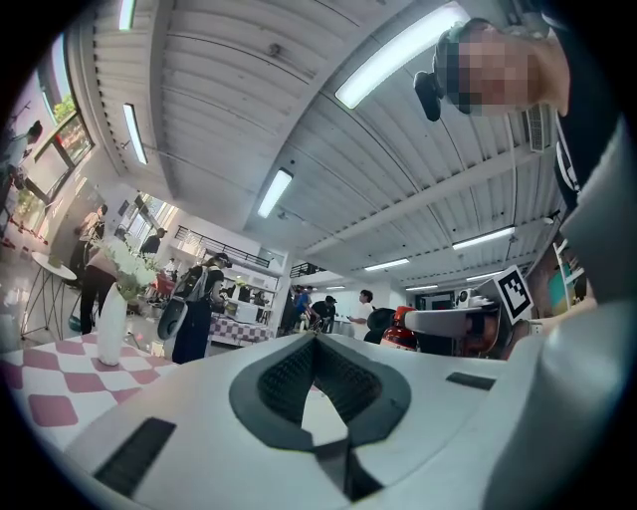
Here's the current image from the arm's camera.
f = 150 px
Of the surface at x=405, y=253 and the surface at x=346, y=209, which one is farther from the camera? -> surface at x=405, y=253
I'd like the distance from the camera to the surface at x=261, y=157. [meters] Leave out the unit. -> 1.88
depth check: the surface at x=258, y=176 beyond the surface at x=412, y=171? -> Yes
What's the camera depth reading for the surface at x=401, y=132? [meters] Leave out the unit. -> 1.29
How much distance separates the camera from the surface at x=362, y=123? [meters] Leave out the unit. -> 1.30
